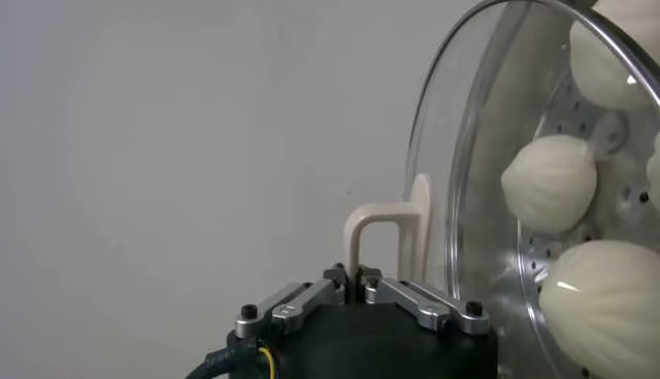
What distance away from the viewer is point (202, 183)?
0.551 metres

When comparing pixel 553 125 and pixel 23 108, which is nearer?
pixel 553 125

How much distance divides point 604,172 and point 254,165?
441 mm

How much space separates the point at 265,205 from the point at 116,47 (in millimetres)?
340

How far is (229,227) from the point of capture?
0.560 meters

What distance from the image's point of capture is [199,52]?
0.518 metres

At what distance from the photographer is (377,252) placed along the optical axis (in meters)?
0.555

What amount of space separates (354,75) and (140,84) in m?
0.338

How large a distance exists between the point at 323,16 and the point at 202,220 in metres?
0.372

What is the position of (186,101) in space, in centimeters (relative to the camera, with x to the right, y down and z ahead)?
(-23.2, -14.4, 53.2)

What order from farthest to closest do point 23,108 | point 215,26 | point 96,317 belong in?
point 96,317 → point 23,108 → point 215,26

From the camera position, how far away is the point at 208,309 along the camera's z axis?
1.924 ft

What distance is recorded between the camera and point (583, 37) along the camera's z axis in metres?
0.203

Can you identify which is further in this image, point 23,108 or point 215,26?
point 23,108

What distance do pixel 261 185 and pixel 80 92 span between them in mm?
330

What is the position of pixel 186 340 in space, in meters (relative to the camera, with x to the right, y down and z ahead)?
(-0.262, 0.263, 0.599)

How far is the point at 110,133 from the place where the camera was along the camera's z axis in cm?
55.0

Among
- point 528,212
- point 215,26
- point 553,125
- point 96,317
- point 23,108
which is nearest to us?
point 528,212

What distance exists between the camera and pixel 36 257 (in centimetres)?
59.1

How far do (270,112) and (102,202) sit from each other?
0.329 meters

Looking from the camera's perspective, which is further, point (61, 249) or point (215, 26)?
point (61, 249)

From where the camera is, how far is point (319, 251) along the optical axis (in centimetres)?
55.9

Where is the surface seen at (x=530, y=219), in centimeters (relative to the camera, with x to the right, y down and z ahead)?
(15.8, 2.2, 27.0)
